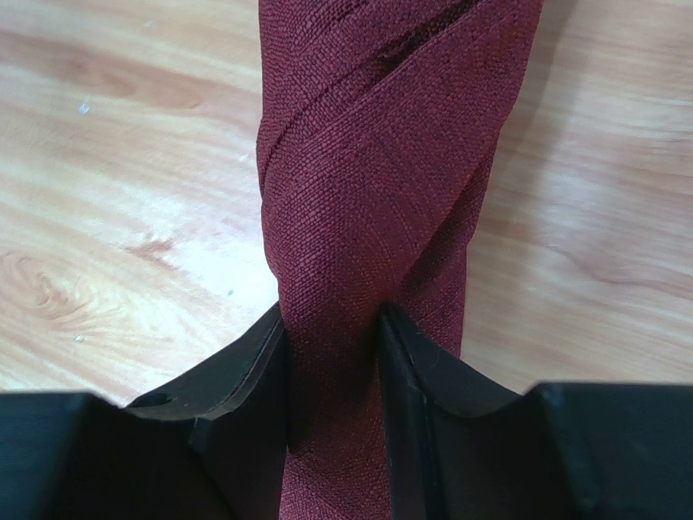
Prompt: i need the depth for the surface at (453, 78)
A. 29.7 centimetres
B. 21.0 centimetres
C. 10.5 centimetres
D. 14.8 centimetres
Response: C. 10.5 centimetres

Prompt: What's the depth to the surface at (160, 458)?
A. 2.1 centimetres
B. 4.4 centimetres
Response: B. 4.4 centimetres

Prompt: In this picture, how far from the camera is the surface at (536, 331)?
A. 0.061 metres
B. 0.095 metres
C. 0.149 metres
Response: C. 0.149 metres

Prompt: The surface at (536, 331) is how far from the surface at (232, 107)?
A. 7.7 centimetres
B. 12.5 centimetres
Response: B. 12.5 centimetres

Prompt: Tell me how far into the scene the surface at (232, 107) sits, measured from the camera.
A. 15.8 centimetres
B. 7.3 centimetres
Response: A. 15.8 centimetres

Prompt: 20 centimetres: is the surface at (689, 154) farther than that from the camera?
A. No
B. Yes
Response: A. No

